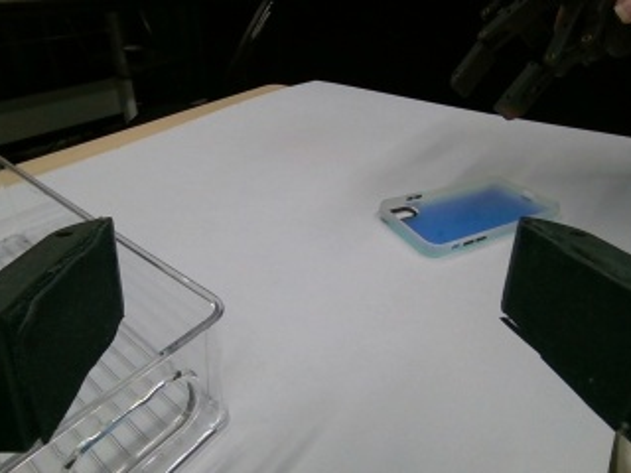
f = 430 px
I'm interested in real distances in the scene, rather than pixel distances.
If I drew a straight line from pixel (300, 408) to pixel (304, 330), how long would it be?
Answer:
approx 2.1 in
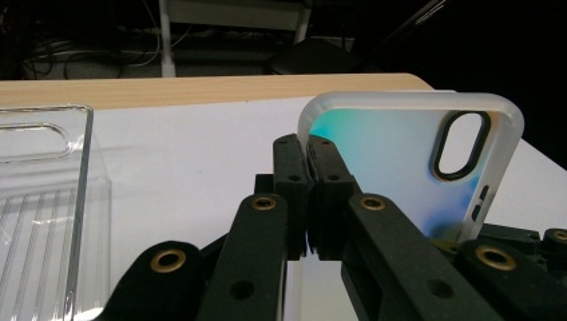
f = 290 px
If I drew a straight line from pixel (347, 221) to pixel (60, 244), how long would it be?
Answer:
approx 8.6 in
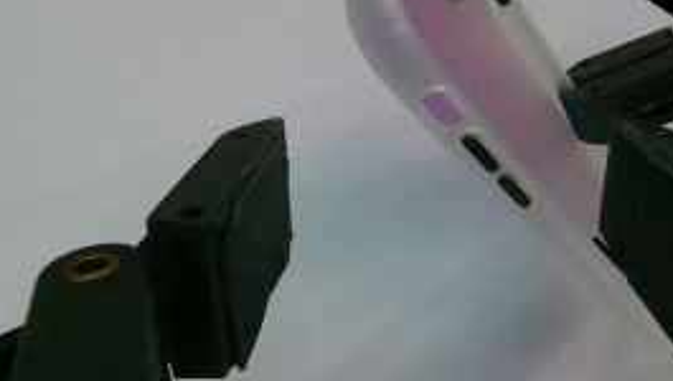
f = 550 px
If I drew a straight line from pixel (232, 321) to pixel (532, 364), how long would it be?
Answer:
approx 6.4 in
